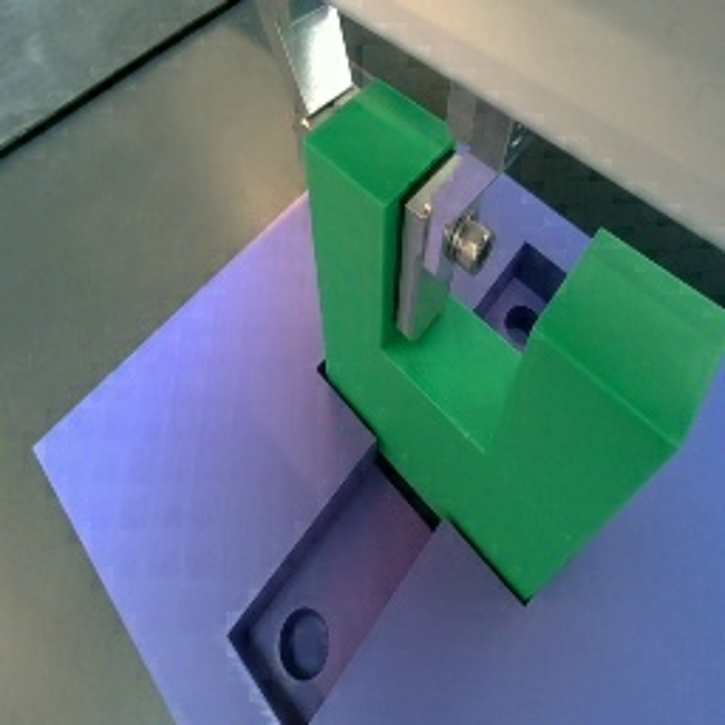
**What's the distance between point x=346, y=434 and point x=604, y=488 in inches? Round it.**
Approx. 4 in

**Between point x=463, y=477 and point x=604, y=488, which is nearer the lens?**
Point x=604, y=488

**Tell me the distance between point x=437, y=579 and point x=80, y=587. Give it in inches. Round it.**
Approx. 7 in

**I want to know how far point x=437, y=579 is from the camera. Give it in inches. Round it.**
Approx. 6 in

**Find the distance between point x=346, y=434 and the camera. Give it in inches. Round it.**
Approx. 7 in

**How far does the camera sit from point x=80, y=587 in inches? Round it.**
Approx. 8 in

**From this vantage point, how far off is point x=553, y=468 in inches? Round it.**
Approx. 4 in

